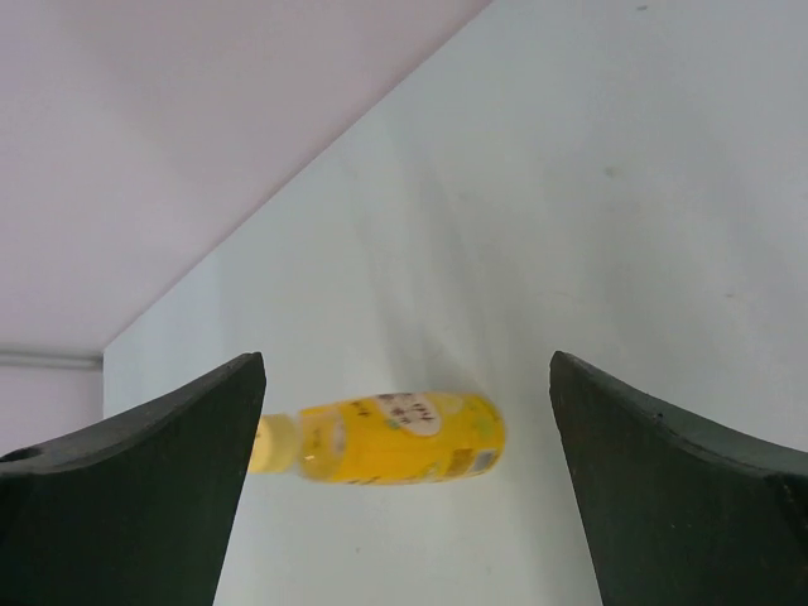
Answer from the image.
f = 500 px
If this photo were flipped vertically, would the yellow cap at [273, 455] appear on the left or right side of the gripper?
left
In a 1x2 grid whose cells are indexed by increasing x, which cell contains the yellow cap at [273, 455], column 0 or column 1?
column 0
